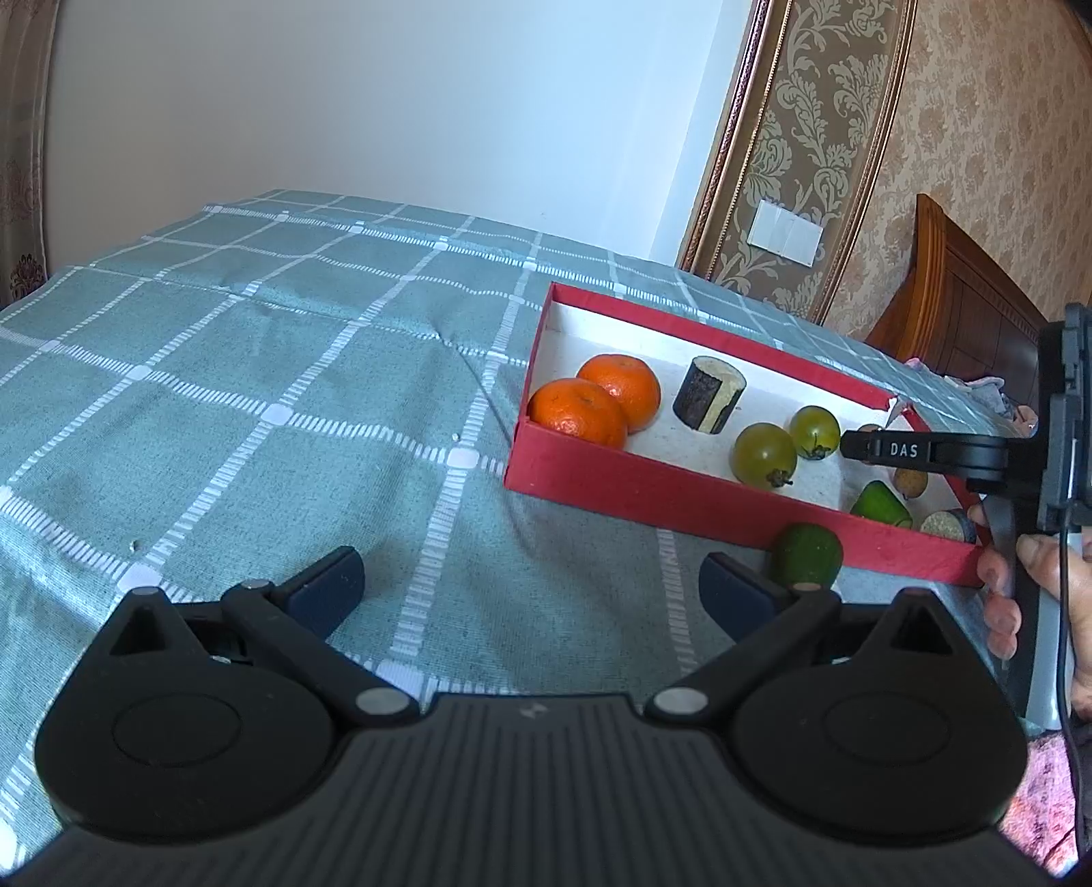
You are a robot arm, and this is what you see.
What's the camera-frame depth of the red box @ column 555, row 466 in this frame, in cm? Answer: 19.3 cm.
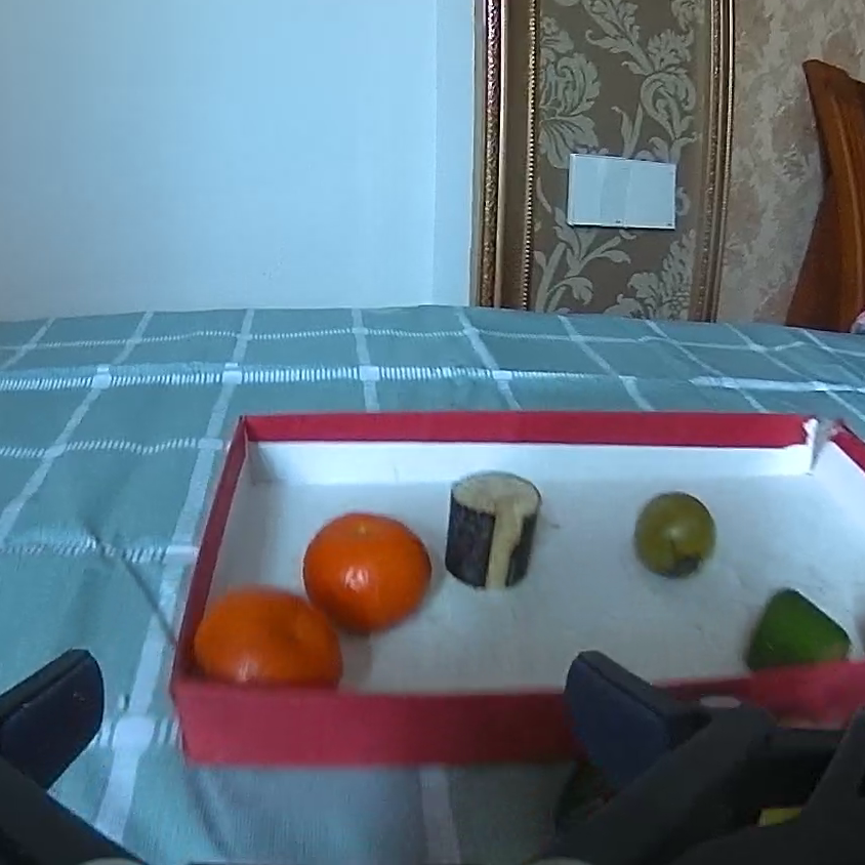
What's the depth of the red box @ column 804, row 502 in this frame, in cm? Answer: 33.7 cm.
